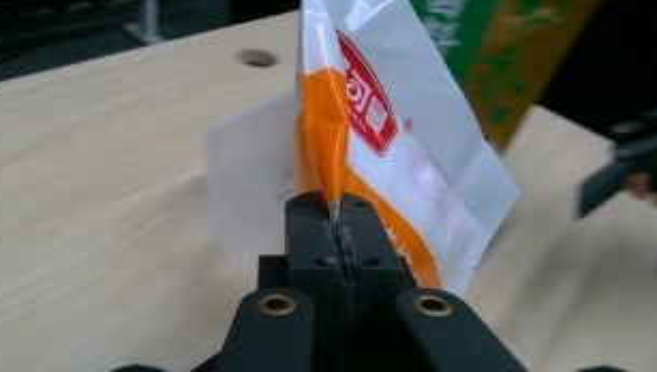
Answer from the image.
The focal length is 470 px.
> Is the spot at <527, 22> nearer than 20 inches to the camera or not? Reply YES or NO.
YES
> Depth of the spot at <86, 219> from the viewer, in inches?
12.5 inches
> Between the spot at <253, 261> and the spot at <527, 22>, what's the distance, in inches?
9.0 inches
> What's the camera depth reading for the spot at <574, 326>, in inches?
14.2 inches
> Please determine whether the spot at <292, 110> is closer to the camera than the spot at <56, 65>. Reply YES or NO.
YES
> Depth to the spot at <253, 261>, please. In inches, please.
11.7 inches
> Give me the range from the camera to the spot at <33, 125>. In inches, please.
14.8 inches
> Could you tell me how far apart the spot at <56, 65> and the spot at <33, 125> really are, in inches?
61.3 inches
